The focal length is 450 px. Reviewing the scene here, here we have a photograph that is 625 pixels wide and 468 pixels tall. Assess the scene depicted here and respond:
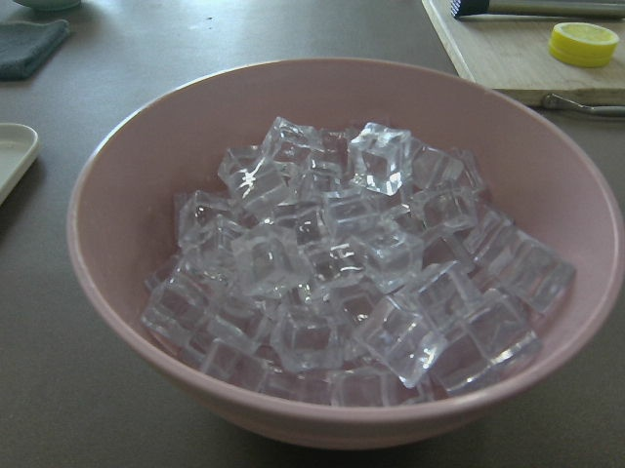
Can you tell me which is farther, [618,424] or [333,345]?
[618,424]

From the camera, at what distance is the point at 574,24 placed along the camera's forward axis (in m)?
0.452

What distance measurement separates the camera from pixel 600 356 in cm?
23.0

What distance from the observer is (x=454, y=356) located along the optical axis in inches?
6.61

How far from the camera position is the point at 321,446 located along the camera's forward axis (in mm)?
141

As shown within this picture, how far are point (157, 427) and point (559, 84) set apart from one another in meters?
0.415

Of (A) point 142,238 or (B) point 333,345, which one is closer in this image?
(B) point 333,345

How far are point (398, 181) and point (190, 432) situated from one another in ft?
0.481

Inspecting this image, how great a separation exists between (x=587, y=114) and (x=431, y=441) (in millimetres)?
336

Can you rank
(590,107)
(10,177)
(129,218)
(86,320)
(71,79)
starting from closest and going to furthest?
1. (129,218)
2. (86,320)
3. (10,177)
4. (590,107)
5. (71,79)

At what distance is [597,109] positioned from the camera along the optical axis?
1.284 ft

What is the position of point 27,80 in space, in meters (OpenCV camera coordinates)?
(-0.277, -0.152, 0.438)

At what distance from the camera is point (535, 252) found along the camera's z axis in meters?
0.186

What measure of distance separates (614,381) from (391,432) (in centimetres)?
16.4

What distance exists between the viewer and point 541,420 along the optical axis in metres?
0.205

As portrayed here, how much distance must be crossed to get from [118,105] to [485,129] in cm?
31.8

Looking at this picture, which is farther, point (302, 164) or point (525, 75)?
point (525, 75)

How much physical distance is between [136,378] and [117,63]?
36.7 centimetres

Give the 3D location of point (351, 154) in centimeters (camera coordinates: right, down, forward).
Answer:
(1.9, -4.2, 23.1)

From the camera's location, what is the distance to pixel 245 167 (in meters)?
0.221

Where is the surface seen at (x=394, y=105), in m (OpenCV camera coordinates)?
(0.047, -0.075, 0.261)

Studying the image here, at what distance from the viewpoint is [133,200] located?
20.2 centimetres

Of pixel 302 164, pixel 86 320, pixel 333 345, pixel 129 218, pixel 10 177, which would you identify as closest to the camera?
pixel 333 345
